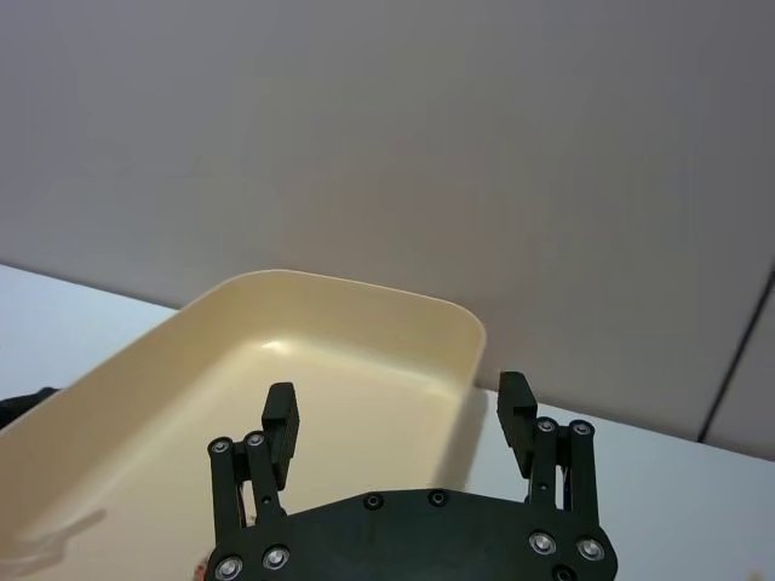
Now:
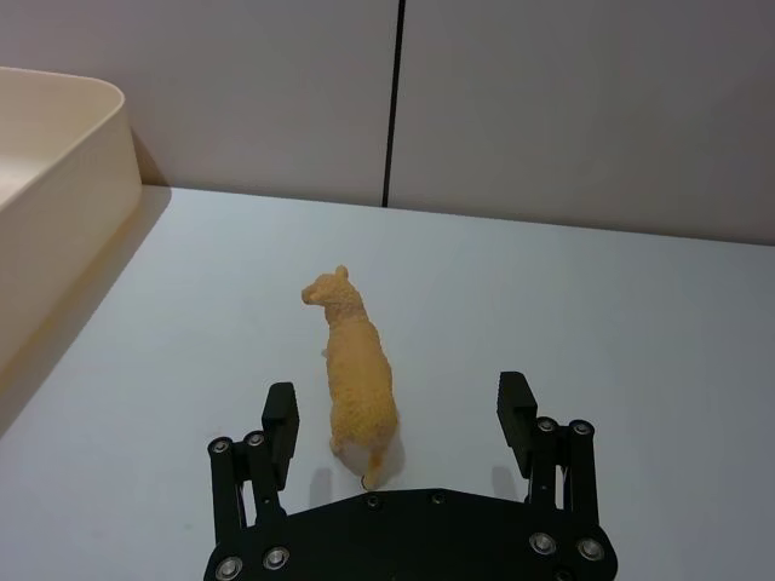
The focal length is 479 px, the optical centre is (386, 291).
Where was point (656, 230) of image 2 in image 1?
out of view
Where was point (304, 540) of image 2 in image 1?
on the gripper
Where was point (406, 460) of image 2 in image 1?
out of view
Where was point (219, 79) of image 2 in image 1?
[563, 315]
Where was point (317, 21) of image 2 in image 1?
[683, 282]
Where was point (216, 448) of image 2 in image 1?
on the gripper
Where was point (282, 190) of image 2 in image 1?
[594, 410]
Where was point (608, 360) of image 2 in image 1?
out of view
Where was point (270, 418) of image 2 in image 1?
on the gripper
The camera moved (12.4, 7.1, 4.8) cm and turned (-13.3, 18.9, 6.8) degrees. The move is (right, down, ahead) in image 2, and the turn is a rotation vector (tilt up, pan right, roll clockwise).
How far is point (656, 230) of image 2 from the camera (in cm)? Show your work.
Same point in image 1: out of view, so can't triangulate
Estimated depth ≈ 38.3 cm
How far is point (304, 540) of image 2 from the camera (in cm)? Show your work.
Same point in image 1: it moves with the camera, so can't triangulate
Estimated depth ≈ 10.6 cm
